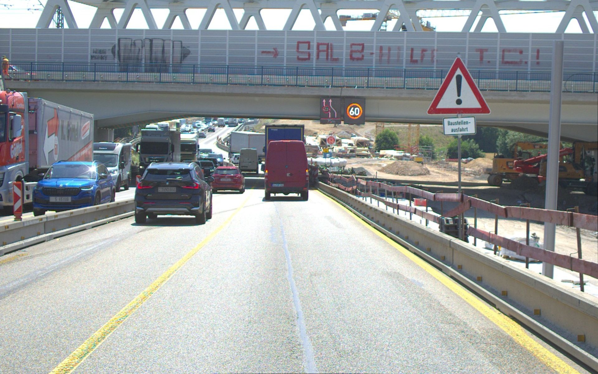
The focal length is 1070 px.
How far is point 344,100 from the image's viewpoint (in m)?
68.2

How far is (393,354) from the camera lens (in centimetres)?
875

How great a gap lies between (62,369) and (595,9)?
75445mm

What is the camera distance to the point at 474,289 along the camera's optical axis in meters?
13.5

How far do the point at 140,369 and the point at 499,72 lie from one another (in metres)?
73.4

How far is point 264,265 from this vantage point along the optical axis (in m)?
16.7

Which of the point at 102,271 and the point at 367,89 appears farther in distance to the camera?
the point at 367,89

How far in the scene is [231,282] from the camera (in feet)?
46.5

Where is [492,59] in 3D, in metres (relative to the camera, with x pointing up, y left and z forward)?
(9.08, -14.48, 78.98)

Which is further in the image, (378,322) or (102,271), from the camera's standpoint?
(102,271)

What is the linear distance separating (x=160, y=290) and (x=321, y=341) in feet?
13.7

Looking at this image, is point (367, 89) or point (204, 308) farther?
point (367, 89)

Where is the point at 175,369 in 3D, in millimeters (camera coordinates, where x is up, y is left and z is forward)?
(-1397, 921, 8075)

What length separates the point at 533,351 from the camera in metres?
8.96

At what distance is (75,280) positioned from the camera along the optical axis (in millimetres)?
14081

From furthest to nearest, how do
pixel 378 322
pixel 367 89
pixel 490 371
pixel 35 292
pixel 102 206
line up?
pixel 367 89 > pixel 102 206 > pixel 35 292 > pixel 378 322 > pixel 490 371

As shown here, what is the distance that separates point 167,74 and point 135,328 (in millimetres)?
64697

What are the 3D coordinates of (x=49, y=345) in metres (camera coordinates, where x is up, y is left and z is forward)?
(-1.37, 2.12, 9.10)

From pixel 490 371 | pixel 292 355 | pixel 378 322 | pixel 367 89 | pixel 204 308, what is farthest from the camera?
pixel 367 89

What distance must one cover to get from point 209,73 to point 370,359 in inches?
2573

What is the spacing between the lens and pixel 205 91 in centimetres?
7041

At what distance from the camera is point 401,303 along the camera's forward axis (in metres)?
11.9

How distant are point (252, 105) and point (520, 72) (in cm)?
2101
